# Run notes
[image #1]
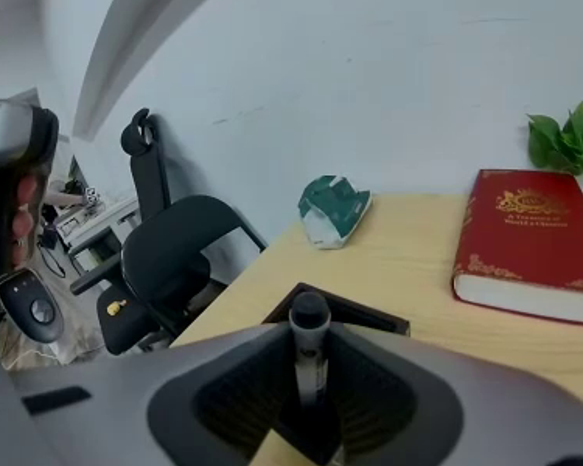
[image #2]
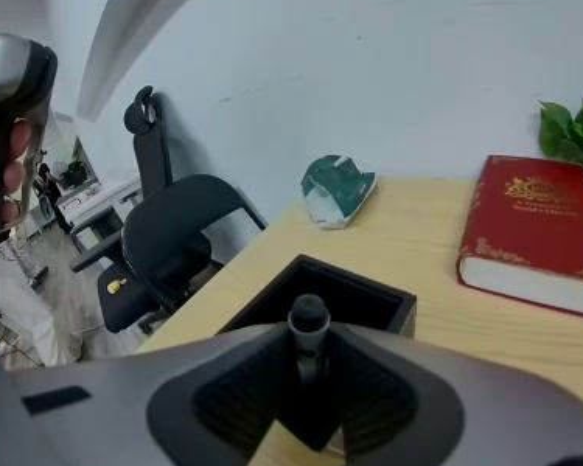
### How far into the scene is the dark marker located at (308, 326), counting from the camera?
10.8 centimeters.

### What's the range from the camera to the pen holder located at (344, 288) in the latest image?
15.1 centimeters.

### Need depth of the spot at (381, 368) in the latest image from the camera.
6.9 centimeters.

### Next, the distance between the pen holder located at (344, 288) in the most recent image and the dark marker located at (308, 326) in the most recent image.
5.2 centimeters.

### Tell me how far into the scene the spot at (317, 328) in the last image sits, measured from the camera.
10.5 centimeters.

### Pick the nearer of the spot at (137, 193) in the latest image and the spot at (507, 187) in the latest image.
The spot at (507, 187) in the latest image.

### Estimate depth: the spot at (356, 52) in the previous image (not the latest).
36.4 centimeters.

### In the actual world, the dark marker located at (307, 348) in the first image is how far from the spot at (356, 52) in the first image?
49.1 centimeters.

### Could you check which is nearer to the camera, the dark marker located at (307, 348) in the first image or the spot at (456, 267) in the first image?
The dark marker located at (307, 348) in the first image.

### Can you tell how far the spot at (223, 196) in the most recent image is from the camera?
86.2 centimeters.

